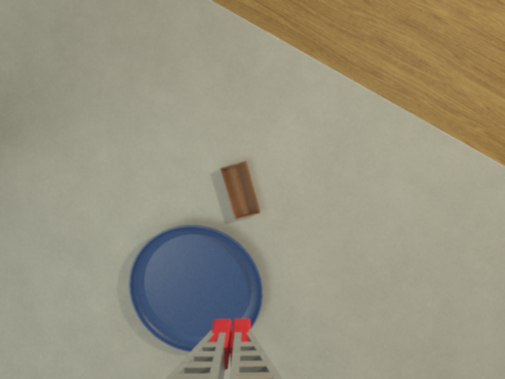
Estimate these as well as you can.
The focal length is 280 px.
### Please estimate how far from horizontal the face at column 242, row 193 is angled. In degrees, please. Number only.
0

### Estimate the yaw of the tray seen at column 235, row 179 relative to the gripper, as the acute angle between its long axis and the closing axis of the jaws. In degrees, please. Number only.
75

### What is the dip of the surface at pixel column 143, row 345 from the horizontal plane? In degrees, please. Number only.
0

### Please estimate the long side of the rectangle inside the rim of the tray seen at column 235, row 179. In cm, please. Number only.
6.5

